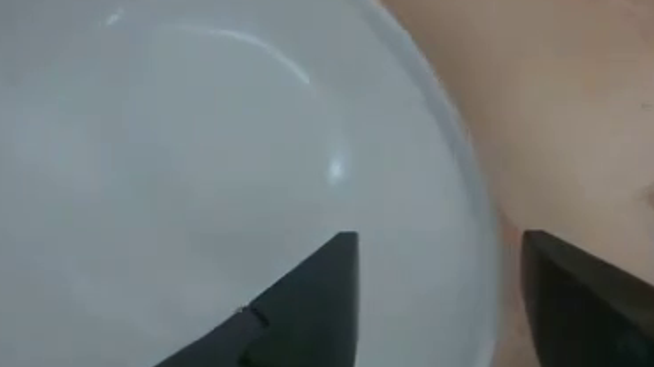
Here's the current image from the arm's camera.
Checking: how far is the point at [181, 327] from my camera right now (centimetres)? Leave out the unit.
18.8
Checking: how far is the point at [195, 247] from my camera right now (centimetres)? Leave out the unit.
18.0
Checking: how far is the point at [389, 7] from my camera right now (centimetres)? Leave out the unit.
14.8
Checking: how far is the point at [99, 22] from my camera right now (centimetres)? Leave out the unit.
15.8
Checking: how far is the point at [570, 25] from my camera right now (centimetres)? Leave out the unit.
14.0
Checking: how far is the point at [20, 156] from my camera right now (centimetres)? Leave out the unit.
17.3
